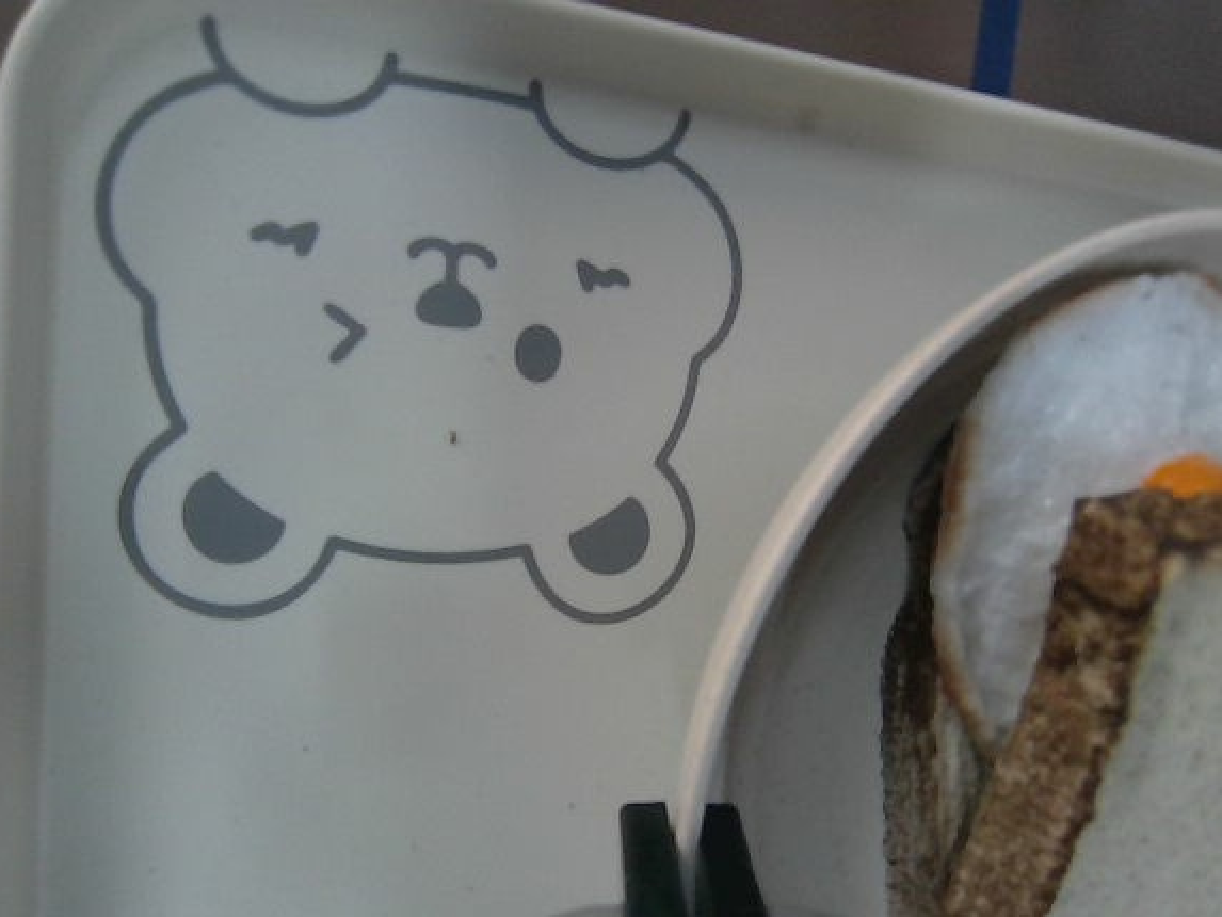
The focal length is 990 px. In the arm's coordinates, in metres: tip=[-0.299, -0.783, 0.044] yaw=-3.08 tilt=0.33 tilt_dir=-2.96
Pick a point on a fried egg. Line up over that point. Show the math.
Fried egg: pixel (1139, 384)
Spot straight below the gripper: (595, 788)
Error right in the picture ≈ 0.086 m
Error up in the picture ≈ 0.077 m
Picture right, in the arm's axes = (cos(yaw), sin(yaw)) = (cos(-3.08), sin(-3.08)) = (-0.998, -0.062)
Picture up, in the arm's axes = (-sin(yaw), cos(yaw)) = (0.062, -0.998)
Move = error right × picture right + error up × picture up = 0.086 × (-0.998, -0.062) + 0.077 × (0.062, -0.998) = (-0.081, -0.082) m
Target = tip + move = (-0.299, -0.783) + (-0.081, -0.082) = (-0.380, -0.865) m
Distance to move = √((-0.081)² + (-0.082)²) = 0.115 m
Lined up to begin with (within 0.02 m)? 0.115 ≥ 0.02, so no
